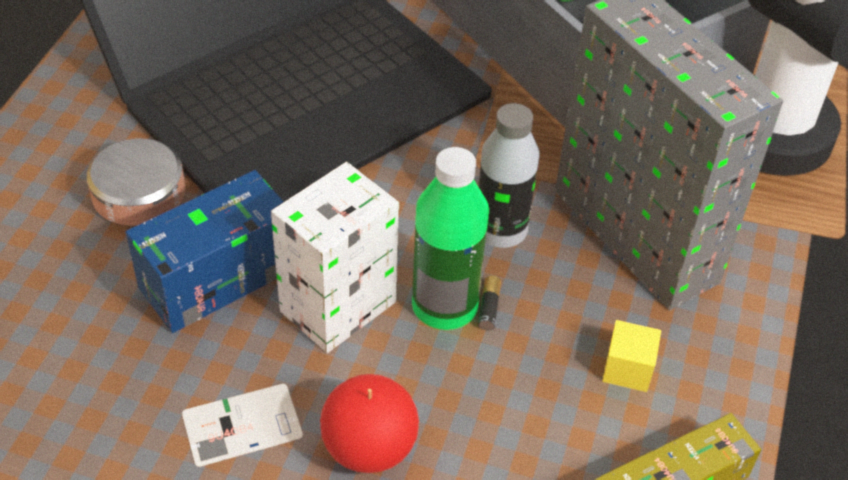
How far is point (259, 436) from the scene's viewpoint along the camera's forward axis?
3.150 feet

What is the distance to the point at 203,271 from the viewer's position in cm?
99.5

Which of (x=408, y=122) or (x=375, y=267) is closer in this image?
(x=375, y=267)

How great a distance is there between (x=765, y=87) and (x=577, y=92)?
0.578ft

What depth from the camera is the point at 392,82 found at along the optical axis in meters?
1.22

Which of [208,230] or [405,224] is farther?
[405,224]

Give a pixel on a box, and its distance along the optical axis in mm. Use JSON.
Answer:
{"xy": [336, 255], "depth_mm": 935}

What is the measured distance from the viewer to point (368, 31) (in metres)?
1.27

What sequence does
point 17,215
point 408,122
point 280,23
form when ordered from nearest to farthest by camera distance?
point 17,215 → point 408,122 → point 280,23

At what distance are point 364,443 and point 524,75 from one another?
483mm

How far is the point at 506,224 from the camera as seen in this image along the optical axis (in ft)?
3.53

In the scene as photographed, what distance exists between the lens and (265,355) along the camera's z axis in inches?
39.87

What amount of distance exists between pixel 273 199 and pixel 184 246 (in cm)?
8.7

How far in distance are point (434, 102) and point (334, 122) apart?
0.10m

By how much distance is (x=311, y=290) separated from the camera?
97.1 cm

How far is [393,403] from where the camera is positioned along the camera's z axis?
90.7cm

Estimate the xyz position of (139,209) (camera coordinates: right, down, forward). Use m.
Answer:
(-0.253, -0.027, 1.081)

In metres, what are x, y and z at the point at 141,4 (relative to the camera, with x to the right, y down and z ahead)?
(-0.274, -0.229, 1.181)

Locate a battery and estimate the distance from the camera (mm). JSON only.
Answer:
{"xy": [489, 303], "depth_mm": 1039}
